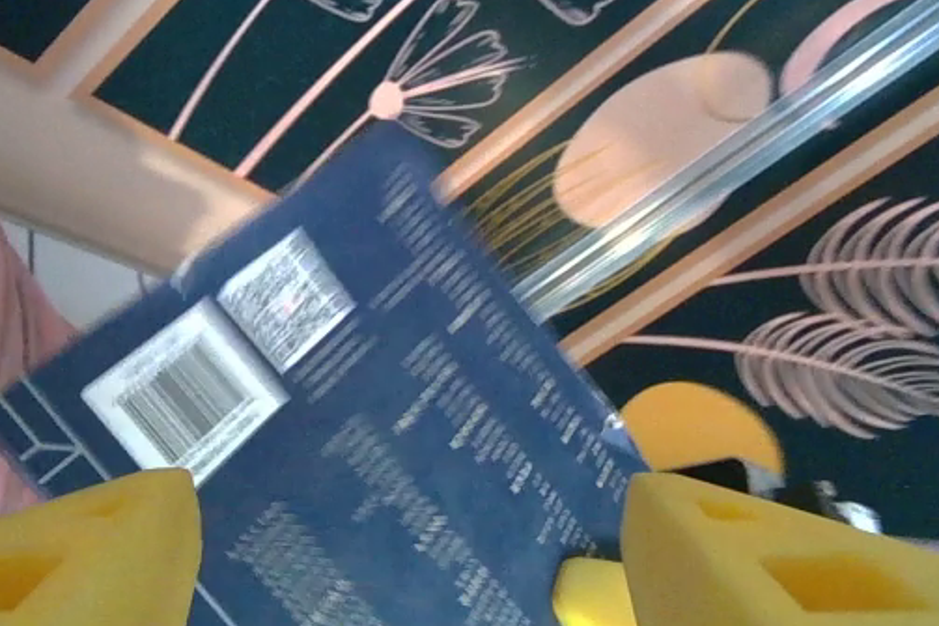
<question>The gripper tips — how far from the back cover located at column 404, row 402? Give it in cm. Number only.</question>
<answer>8.9</answer>
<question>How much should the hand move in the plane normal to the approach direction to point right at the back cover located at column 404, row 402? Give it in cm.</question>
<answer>left by 0.1, down by 4.5</answer>
